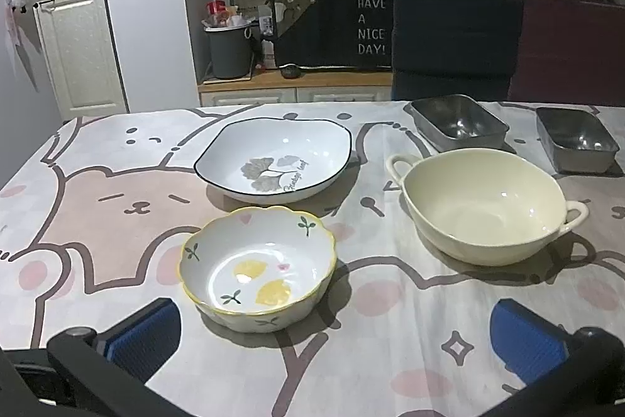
the lemon bowl at pixel <258, 269> est. width:
14.9cm.
depth order the cream two-handled bowl at pixel <485, 207> vs the lemon bowl at pixel <258, 269> - farther:
The cream two-handled bowl.
